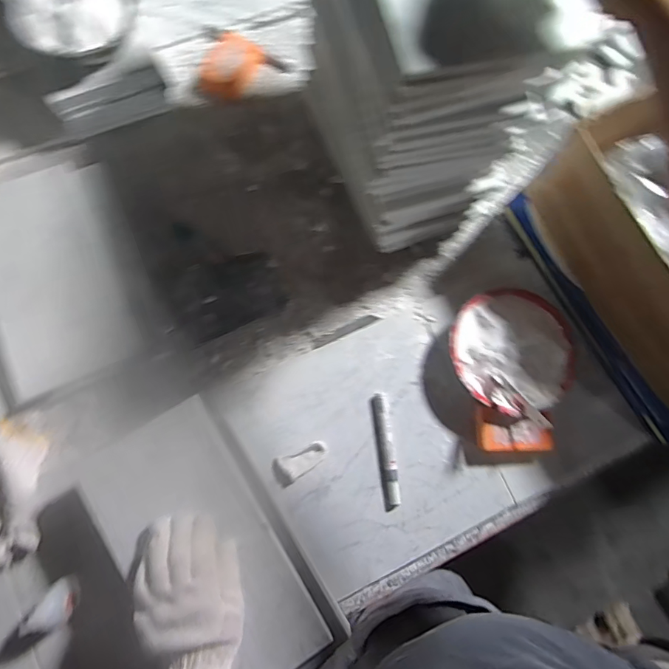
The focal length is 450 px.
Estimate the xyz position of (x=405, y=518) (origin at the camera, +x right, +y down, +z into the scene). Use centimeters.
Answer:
(9.4, 24.2, 58.9)

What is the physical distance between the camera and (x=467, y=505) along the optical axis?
59.2 centimetres

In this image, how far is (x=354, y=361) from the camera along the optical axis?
24.70 inches

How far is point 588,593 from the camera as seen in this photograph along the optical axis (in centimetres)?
136.8

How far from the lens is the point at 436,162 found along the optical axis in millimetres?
477

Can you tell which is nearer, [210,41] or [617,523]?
[210,41]

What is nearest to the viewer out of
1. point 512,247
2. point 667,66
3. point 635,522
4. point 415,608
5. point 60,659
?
point 667,66

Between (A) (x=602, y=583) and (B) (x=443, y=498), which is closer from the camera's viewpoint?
(B) (x=443, y=498)

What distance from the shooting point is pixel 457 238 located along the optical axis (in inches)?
27.05

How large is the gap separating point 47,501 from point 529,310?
0.66m

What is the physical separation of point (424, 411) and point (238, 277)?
32.8 centimetres

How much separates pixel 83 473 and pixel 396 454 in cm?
37.1

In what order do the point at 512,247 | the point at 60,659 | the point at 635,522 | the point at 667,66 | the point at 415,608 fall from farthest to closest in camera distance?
the point at 635,522 → the point at 512,247 → the point at 60,659 → the point at 415,608 → the point at 667,66

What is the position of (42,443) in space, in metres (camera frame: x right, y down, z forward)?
(-0.373, 0.139, 0.573)

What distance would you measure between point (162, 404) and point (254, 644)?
0.30 metres

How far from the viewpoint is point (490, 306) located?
60.3cm

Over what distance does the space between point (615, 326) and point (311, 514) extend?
1.509 ft

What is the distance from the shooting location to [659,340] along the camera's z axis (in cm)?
52.8

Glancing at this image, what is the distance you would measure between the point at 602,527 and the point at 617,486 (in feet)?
0.51

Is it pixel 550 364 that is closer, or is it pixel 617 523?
pixel 550 364

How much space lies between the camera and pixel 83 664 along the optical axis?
0.54 meters

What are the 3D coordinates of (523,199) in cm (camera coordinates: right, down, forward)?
(26.5, -18.9, 62.8)

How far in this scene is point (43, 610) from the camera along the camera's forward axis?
490 millimetres
